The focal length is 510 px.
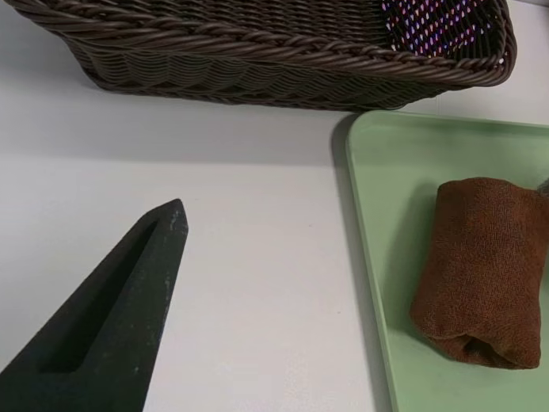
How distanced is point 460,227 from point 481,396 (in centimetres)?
11.4

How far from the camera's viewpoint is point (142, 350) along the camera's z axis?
9.6 centimetres

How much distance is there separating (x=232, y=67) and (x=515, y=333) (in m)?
0.228

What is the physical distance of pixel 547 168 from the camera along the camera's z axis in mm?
425

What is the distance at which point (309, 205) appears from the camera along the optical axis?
1.146ft

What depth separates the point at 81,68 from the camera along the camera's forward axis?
0.329 metres

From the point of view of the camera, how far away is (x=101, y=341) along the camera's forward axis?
8.2 centimetres

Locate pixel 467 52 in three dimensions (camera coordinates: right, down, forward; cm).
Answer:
(13.4, -10.6, 34.5)

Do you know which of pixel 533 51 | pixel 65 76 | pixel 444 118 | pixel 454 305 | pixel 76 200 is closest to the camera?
pixel 454 305

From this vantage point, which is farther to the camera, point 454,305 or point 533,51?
point 533,51

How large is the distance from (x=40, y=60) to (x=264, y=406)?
0.255 m

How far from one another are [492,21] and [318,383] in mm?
261

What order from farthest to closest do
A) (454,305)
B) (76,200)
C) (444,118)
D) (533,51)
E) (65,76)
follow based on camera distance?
1. (533,51)
2. (444,118)
3. (65,76)
4. (76,200)
5. (454,305)

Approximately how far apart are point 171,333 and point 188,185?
0.308ft

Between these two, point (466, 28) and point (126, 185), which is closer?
point (126, 185)

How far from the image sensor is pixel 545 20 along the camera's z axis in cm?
52.0

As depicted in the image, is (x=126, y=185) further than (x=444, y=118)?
No

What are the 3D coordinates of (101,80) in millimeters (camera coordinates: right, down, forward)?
(-105, -76, 331)

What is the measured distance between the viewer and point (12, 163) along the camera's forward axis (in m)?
0.311

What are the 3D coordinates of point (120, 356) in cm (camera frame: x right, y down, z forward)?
(-2.5, 2.5, 8.5)

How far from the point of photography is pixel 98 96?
343 millimetres

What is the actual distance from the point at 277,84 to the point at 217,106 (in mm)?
50

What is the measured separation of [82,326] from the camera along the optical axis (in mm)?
86
